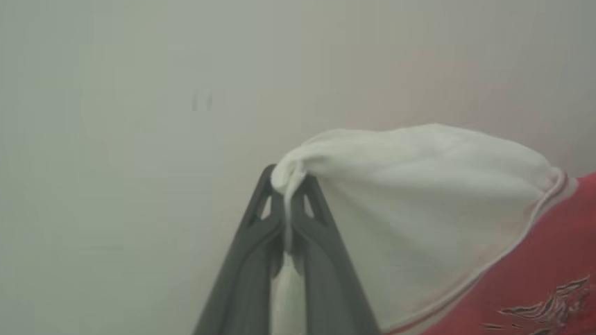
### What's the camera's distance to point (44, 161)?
10.2 inches

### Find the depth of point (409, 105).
11.6 inches

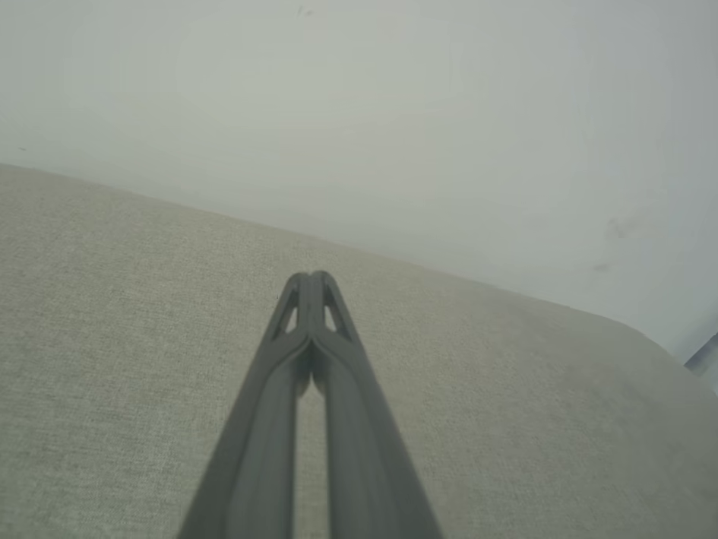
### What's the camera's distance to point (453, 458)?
10.3 inches

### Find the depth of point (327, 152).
24.1 inches

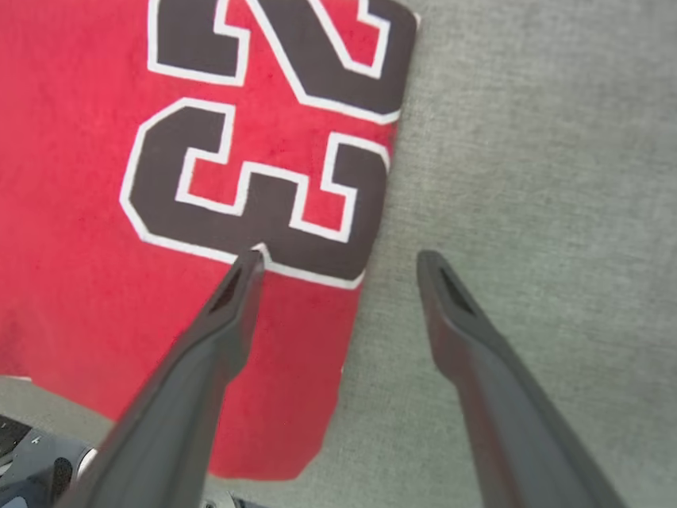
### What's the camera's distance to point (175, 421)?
2.5 inches

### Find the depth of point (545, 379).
5.2 inches

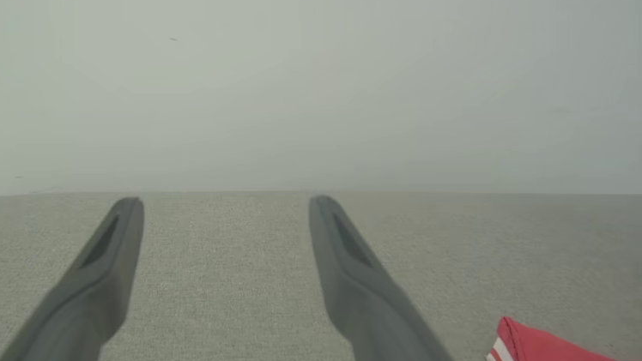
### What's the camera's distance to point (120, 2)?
22.1 inches

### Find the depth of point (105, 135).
25.2 inches

